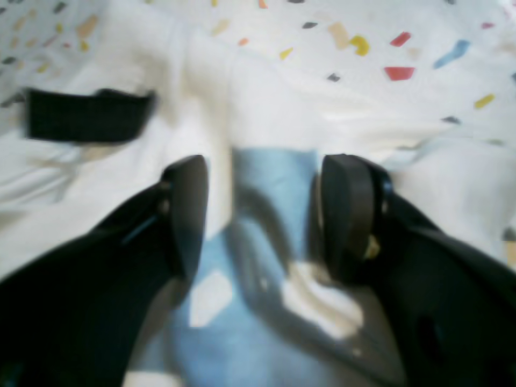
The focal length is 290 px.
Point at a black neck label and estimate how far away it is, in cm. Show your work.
Position in the image: (88, 116)
Edges: (25, 115), (149, 116)
Size in pixels = √((149 - 25)² + (116 - 115)²) = 124 px
True size ≈ 6.6 cm
Distance from the camera = focal length × true size / size in pixels = 290 × 6.6 / 124 = 15.4 cm
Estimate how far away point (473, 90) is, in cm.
12.6
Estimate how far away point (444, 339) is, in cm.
6.3
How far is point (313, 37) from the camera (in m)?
0.15
